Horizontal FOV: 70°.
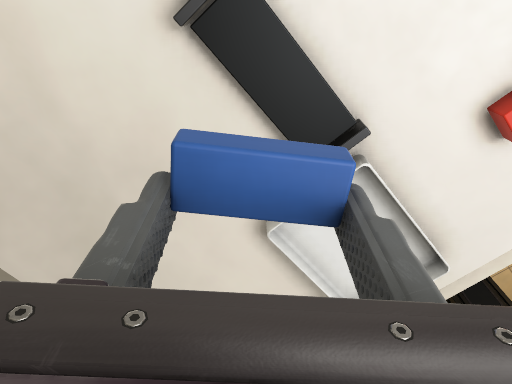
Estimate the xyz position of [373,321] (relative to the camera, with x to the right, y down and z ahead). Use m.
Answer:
(0.023, 0.025, 0.072)

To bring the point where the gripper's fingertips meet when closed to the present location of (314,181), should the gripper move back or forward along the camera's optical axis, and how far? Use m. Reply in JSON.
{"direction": "back", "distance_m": 0.023}

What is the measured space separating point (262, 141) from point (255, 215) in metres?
0.030

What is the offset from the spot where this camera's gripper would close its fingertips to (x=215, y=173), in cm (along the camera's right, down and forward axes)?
(-1.6, -0.9, -2.5)

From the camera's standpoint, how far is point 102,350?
0.062 metres

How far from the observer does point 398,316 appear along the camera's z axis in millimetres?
74

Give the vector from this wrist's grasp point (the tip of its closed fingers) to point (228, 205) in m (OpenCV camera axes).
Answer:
(-0.011, 0.003, -0.019)

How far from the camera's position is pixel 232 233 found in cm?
52.2

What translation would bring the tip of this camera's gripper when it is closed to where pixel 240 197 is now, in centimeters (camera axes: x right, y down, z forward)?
(-0.6, 0.0, -2.0)

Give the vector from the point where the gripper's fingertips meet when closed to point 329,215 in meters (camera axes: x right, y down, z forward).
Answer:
(0.029, 0.007, -0.016)

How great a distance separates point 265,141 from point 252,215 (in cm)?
3.0

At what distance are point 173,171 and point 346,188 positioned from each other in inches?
2.62

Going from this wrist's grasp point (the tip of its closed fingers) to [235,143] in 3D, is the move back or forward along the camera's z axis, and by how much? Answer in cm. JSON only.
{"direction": "back", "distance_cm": 2.5}

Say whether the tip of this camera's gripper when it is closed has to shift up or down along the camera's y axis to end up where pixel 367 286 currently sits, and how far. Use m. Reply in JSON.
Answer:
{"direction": "down", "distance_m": 0.027}

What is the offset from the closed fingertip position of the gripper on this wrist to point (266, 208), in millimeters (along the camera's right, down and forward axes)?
(4, 4, -18)

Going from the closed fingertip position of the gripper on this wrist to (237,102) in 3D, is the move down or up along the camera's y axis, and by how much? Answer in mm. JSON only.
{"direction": "up", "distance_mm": 109}

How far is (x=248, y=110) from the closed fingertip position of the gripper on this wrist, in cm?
29.5

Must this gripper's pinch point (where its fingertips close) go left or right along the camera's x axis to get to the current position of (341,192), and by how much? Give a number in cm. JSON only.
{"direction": "right", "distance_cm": 3.3}

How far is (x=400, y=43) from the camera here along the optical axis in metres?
0.408

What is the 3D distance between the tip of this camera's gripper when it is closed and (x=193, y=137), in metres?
0.041
